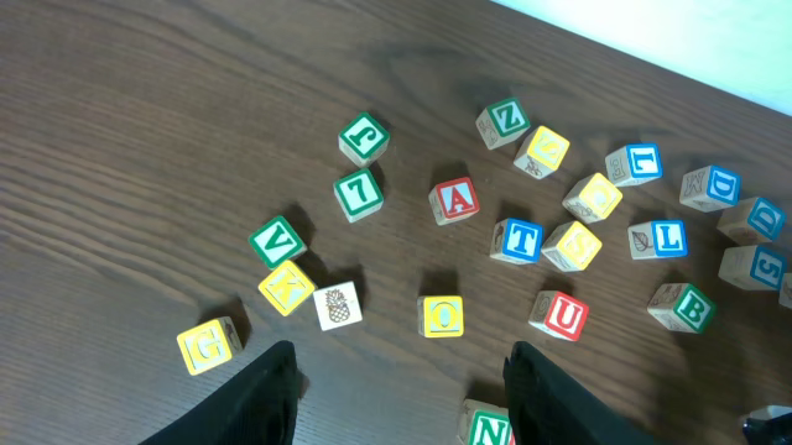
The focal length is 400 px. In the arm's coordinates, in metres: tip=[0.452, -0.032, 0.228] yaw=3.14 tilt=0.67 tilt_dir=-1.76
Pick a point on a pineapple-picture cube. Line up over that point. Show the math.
Pineapple-picture cube: at (337, 302)
Spot straight below the gripper: (356, 322)
Gap right in the picture ≈ -0.015 m
Gap up in the picture ≈ 0.015 m
Picture right, in the arm's axes = (cos(yaw), sin(yaw)) = (cos(3.14), sin(3.14)) = (-1.000, 0.002)
Picture up, in the arm's axes = (-sin(yaw), cos(yaw)) = (-0.002, -1.000)
Move = gap right * picture right + gap up * picture up = -0.015 * (-1.000, 0.002) + 0.015 * (-0.002, -1.000) = (0.015, -0.015) m
Target = tip + move = (0.452, -0.032) + (0.015, -0.015) = (0.467, -0.047) m
Length of the move = sqrt(0.015^2 + (-0.015)^2) = 0.021 m
Lined up before the move (within 0.02 m)? 0.021 >= 0.02, so no
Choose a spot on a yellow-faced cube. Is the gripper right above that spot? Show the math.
Yellow-faced cube: at (287, 288)
Spot straight below the gripper: (356, 322)
Gap right in the picture ≈ -0.051 m
Gap up in the picture ≈ 0.024 m
Picture right, in the arm's axes = (cos(yaw), sin(yaw)) = (cos(3.14), sin(3.14)) = (-1.000, 0.002)
Picture up, in the arm's axes = (-sin(yaw), cos(yaw)) = (-0.002, -1.000)
Move = gap right * picture right + gap up * picture up = -0.051 * (-1.000, 0.002) + 0.024 * (-0.002, -1.000) = (0.051, -0.024) m
Target = tip + move = (0.452, -0.032) + (0.051, -0.024) = (0.503, -0.056) m
Length of the move = sqrt(0.051^2 + (-0.024)^2) = 0.056 m
Lined up (within 0.02 m)? 0.056 >= 0.02, so no
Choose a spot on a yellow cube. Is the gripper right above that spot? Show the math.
Yellow cube: at (592, 199)
Spot straight below the gripper: (356, 322)
Gap right in the picture ≈ 0.192 m
Gap up in the picture ≈ 0.099 m
Picture right, in the arm's axes = (cos(yaw), sin(yaw)) = (cos(3.14), sin(3.14)) = (-1.000, 0.002)
Picture up, in the arm's axes = (-sin(yaw), cos(yaw)) = (-0.002, -1.000)
Move = gap right * picture right + gap up * picture up = 0.192 * (-1.000, 0.002) + 0.099 * (-0.002, -1.000) = (-0.192, -0.099) m
Target = tip + move = (0.452, -0.032) + (-0.192, -0.099) = (0.260, -0.131) m
Length of the move = sqrt((-0.192)^2 + (-0.099)^2) = 0.216 m
Lined up (within 0.02 m)? 0.216 >= 0.02, so no
